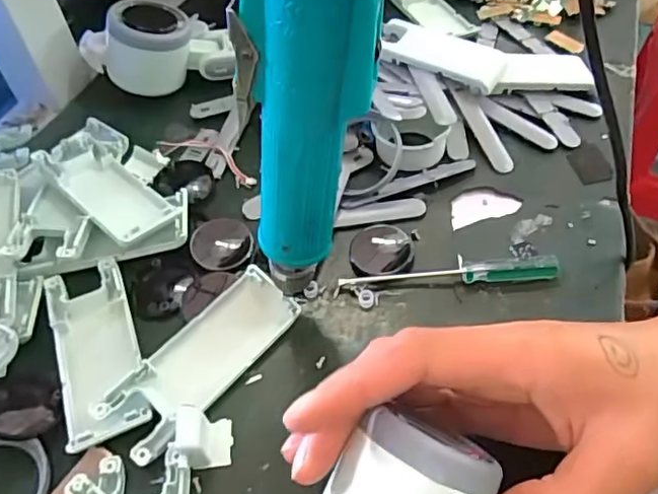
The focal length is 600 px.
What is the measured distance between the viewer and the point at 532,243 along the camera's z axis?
13.93 inches

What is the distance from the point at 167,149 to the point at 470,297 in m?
0.231

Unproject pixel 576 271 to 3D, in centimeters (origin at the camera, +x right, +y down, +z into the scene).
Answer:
(14.4, 1.4, 33.8)

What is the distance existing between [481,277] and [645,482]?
0.140 m

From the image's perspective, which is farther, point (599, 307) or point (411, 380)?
point (599, 307)

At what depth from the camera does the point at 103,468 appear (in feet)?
0.959

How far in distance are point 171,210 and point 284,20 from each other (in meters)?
0.203

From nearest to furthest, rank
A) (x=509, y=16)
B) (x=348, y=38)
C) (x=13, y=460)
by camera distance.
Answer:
1. (x=348, y=38)
2. (x=13, y=460)
3. (x=509, y=16)

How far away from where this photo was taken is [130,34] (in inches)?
16.50

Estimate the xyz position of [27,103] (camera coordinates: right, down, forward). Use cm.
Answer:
(-22.6, -11.0, 46.4)

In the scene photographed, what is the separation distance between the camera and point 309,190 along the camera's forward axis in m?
0.245

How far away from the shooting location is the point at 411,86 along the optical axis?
41.8 centimetres

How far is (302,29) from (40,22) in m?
0.311

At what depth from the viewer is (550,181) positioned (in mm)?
385

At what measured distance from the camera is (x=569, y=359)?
0.224 m

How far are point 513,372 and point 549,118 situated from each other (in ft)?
0.833

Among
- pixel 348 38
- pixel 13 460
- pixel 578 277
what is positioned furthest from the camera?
pixel 578 277

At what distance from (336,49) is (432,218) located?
0.201 meters

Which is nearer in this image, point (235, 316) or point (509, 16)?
point (235, 316)

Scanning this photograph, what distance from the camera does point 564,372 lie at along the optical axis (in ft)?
0.727

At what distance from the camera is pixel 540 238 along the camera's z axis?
356 millimetres

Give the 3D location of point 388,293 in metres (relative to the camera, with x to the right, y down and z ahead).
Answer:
(0.035, 0.026, 0.343)

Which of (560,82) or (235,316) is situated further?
(560,82)
